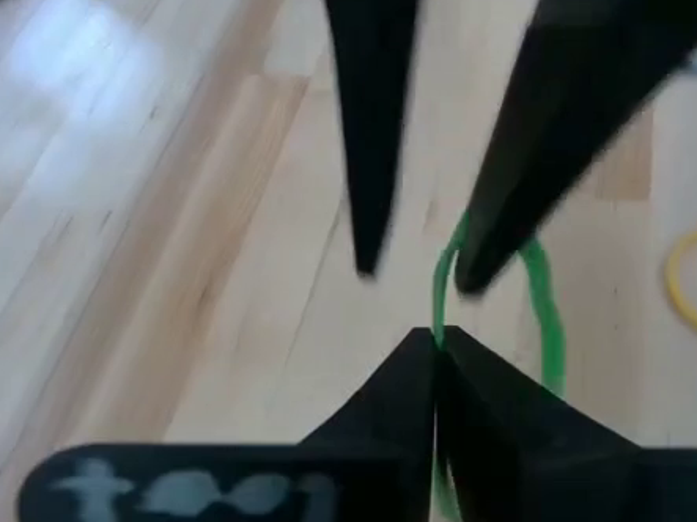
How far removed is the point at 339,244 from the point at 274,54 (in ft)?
0.49

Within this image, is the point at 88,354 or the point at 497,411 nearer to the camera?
the point at 497,411

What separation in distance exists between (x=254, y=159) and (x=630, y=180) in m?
0.18

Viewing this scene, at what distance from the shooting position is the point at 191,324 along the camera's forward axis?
9.48 inches

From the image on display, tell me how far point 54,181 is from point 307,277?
0.643 ft

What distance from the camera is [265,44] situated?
0.32 meters

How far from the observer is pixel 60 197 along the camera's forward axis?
317mm

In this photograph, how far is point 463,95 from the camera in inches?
9.83

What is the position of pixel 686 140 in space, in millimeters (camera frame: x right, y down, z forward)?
(140, -50, 198)

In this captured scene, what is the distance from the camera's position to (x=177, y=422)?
22.0cm

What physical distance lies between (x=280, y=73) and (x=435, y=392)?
0.27m

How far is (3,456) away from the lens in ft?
0.80

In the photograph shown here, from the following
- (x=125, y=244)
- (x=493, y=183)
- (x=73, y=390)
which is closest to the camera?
(x=493, y=183)

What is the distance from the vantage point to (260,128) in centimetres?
28.8

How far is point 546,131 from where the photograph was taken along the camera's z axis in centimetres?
7.4

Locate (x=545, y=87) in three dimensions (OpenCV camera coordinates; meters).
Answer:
(0.031, -0.028, 0.078)

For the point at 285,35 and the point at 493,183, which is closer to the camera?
the point at 493,183

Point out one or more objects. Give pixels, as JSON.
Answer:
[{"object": "bright green rubber band", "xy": [540, 313]}]
